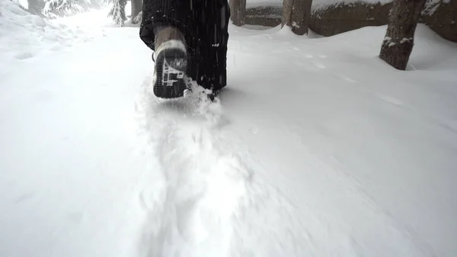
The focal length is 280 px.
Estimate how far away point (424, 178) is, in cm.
82.0
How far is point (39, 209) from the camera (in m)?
0.603
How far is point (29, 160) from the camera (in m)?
0.716
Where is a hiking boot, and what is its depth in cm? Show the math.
Position in the image: (169, 63)
Endpoints: (169, 97), (170, 27)
Span in pixels = √((170 - 169)² + (97 - 27)²) = 70 px
Actual span ≈ 24.0 cm
Depth = focal length × actual span / span in pixels = 280 × 24.0 / 70 = 96.0 cm
